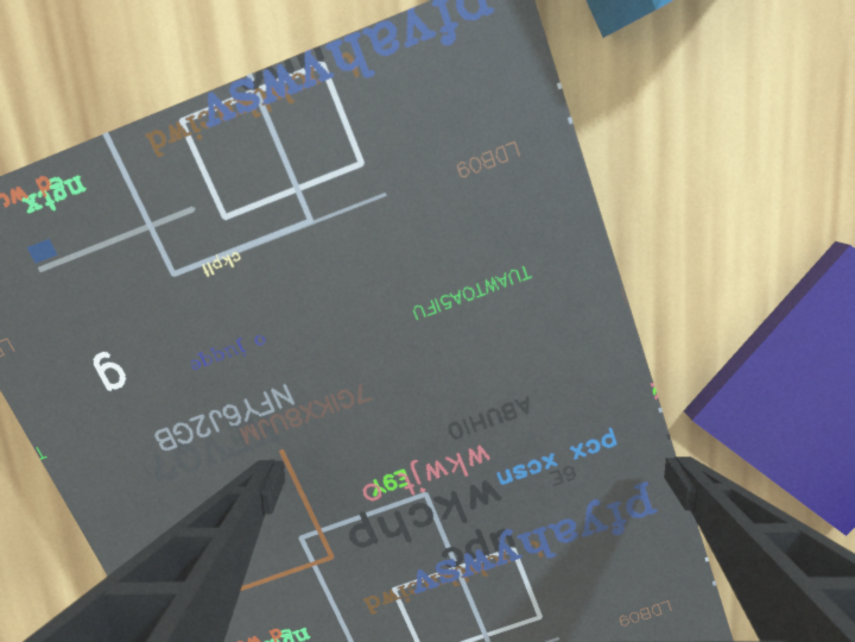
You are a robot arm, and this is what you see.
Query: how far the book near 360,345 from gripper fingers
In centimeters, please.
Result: Roughly 3.9 cm
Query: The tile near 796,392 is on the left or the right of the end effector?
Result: Right
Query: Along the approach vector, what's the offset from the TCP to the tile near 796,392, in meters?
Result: Roughly 0.025 m
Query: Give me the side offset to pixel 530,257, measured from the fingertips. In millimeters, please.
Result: Right: 13 mm
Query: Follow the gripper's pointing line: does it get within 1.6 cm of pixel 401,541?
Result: No
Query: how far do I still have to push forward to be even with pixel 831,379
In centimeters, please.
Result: Roughly 2.5 cm
